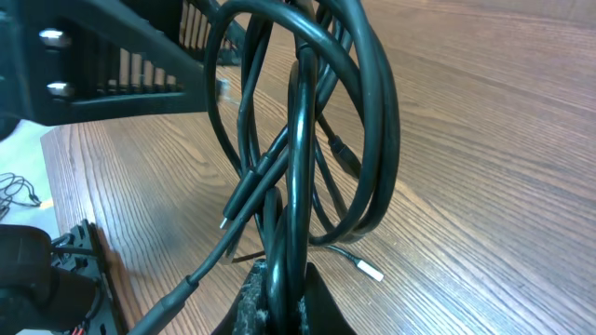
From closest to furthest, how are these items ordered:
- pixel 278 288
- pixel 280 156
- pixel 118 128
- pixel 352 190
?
pixel 278 288, pixel 280 156, pixel 352 190, pixel 118 128

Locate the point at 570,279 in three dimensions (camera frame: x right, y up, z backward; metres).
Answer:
(0.249, -0.103, -0.271)

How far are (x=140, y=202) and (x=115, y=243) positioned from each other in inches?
2.82

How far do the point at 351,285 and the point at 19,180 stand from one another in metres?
2.856

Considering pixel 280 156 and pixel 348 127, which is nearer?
pixel 280 156

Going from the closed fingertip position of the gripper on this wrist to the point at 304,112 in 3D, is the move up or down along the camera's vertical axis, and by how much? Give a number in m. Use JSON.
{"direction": "up", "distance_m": 0.050}

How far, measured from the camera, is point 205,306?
1.171ft

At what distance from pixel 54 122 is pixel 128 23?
0.186 ft

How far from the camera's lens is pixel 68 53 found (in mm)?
119

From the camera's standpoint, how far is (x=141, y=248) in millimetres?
437

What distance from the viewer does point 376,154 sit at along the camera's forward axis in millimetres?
83

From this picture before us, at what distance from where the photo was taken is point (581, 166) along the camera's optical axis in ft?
1.068

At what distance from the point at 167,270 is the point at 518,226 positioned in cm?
42.0

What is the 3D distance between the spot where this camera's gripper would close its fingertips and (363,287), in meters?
0.254

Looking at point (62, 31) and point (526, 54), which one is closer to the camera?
point (62, 31)

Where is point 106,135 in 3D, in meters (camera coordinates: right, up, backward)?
(-0.407, 0.066, -0.647)

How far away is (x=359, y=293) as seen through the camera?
0.317 metres

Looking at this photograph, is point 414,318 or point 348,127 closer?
point 414,318

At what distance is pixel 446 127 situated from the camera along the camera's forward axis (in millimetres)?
406

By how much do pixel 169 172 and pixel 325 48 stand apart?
493 mm

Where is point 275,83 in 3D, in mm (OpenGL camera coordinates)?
(-39, 157, -575)

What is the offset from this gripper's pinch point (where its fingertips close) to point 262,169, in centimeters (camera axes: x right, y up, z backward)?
(-1.2, 3.3, -1.7)

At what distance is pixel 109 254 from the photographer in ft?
1.472

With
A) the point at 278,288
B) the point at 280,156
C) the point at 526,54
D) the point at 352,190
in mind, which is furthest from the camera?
the point at 526,54

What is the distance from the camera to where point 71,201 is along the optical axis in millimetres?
549

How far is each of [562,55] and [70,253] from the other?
746 mm

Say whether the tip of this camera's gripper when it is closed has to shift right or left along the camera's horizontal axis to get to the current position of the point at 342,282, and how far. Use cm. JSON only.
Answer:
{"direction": "right", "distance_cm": 5.1}
